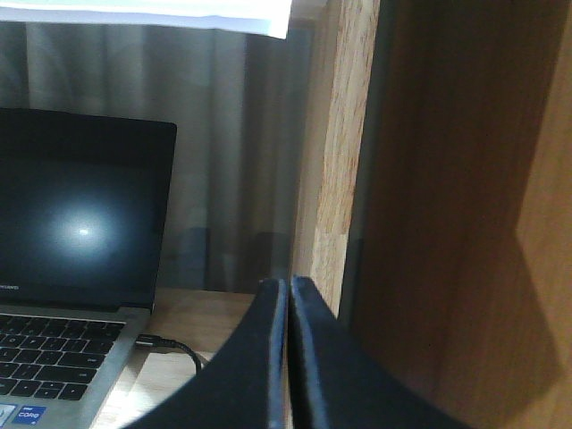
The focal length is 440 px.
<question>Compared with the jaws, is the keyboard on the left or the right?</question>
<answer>left</answer>
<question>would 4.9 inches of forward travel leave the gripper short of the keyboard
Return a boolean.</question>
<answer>true</answer>
